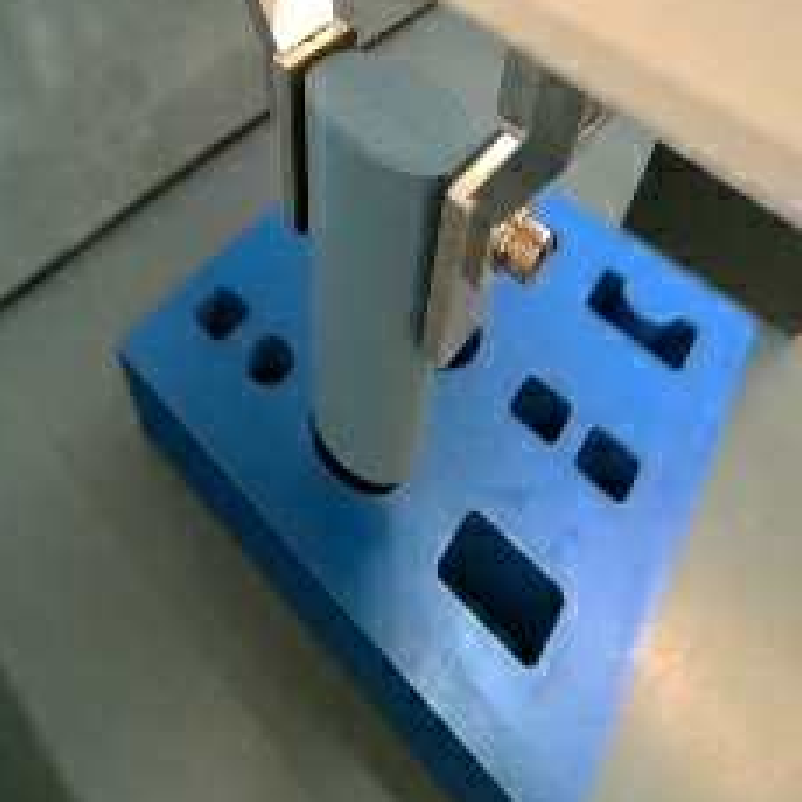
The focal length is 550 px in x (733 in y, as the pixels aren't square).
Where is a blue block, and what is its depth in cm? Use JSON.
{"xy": [495, 607], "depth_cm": 24.5}
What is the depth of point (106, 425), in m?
0.293
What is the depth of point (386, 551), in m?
0.213
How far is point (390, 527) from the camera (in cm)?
21.8
